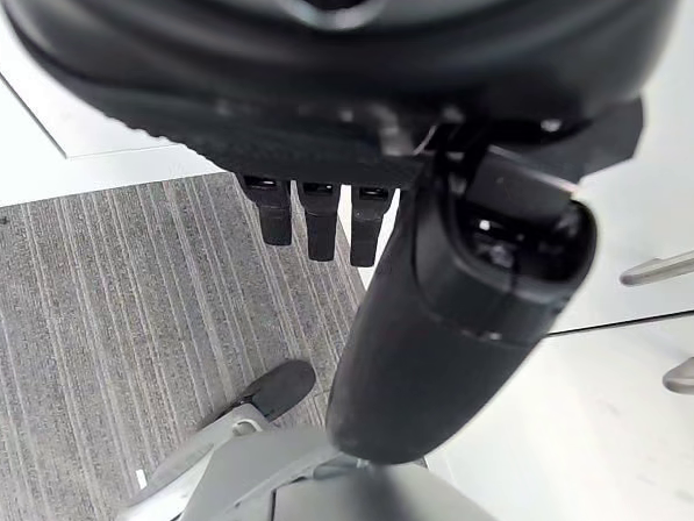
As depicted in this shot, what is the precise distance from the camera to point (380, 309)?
0.067 meters

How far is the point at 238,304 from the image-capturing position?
65.0 cm

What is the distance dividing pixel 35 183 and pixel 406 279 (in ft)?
2.414

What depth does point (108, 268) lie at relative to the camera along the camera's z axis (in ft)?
2.009

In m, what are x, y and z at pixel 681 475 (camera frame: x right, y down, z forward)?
(0.215, 0.138, 0.208)

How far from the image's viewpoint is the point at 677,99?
0.521ft

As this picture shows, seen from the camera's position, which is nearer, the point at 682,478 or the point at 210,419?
the point at 682,478

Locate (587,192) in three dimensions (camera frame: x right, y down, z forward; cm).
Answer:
(15.3, -4.3, 21.7)

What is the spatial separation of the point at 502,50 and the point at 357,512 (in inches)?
5.00

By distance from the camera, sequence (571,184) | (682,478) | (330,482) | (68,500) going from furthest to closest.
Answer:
1. (68,500)
2. (682,478)
3. (330,482)
4. (571,184)

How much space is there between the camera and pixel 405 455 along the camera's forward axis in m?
0.083

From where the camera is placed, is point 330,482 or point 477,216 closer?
point 477,216

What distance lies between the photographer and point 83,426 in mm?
558

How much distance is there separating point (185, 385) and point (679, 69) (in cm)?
67.6

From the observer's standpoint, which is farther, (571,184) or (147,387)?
(147,387)

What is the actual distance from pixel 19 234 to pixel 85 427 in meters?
0.323

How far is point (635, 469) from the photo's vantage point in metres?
0.240

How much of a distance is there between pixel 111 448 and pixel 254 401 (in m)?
0.218

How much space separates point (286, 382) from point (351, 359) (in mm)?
567

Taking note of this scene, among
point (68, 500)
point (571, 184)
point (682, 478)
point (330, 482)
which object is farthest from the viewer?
point (68, 500)

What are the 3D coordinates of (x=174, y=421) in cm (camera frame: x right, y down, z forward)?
(-27.5, 25.9, 58.4)

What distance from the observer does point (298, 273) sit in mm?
689

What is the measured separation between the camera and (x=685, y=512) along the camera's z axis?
0.693ft
